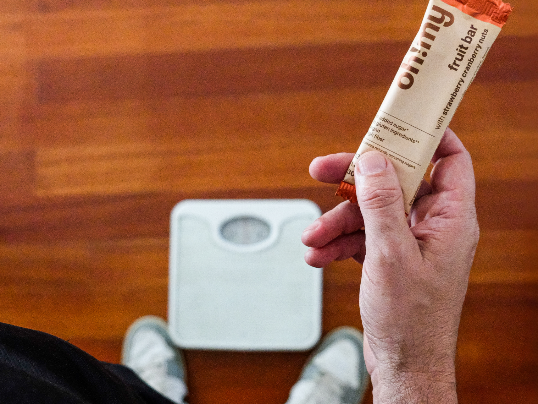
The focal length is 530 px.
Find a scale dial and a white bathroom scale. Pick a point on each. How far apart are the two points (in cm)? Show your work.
Scale dial: at (245, 230), depth ≈ 93.4 cm
White bathroom scale: at (242, 276), depth ≈ 91.4 cm
Difference across the image ≈ 7.8 cm
Depth difference = 93.4 - 91.4 = 2.0 cm
Straight-line distance = sqrt(difference across the image^2 + depth difference^2) = sqrt(7.8^2 + 2.0^2) = 8.1 cm
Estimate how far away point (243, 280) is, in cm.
91.3
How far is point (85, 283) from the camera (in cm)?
96.5
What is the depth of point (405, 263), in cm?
54.5
